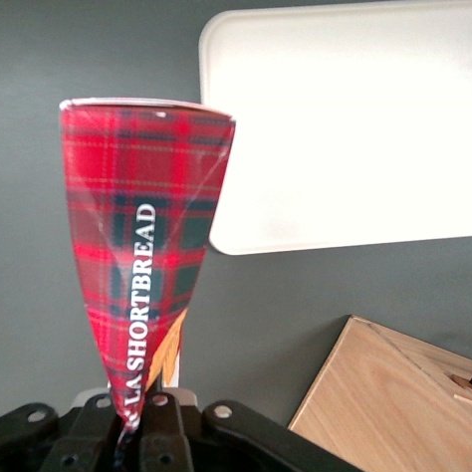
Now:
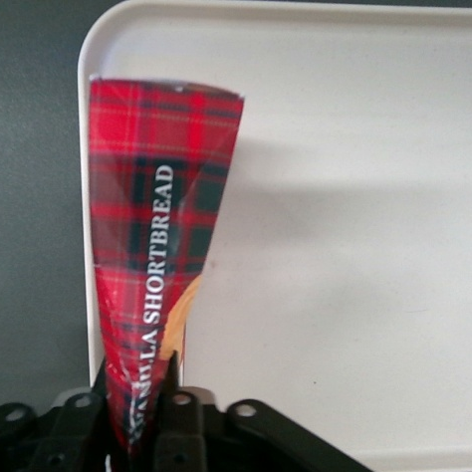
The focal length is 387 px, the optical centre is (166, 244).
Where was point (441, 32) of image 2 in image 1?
[370, 16]
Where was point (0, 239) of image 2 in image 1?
hidden
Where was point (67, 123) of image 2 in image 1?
[194, 74]
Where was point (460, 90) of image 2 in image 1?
[381, 43]
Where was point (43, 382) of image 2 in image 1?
hidden
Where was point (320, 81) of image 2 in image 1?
[312, 44]
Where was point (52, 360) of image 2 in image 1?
hidden
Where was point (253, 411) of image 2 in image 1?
on the gripper
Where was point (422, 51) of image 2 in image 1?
[361, 25]
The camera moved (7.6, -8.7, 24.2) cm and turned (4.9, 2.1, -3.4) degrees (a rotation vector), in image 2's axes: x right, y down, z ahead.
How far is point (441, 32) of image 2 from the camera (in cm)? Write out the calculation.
In image 1: (370, 16)
Lens distortion: small
Without the rotation = (370, 16) rotated by (-4.9, -2.1, 3.4) degrees = (355, 73)
Shift in x = 355 - 441 = -86 px
Pixels from centre = 355 - 166 = 189 px
Depth = (focal length * move right - pixels from centre * move ahead) / shift = (387 * 7.6 - 189 * 24.2) / (-86) = (2941.2 - 4573.8) / (-86) = -1632.6 / (-86) = 19.0 cm
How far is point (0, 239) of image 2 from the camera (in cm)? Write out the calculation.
In image 1: hidden, so can't triangulate
Depth ≈ 20.5 cm
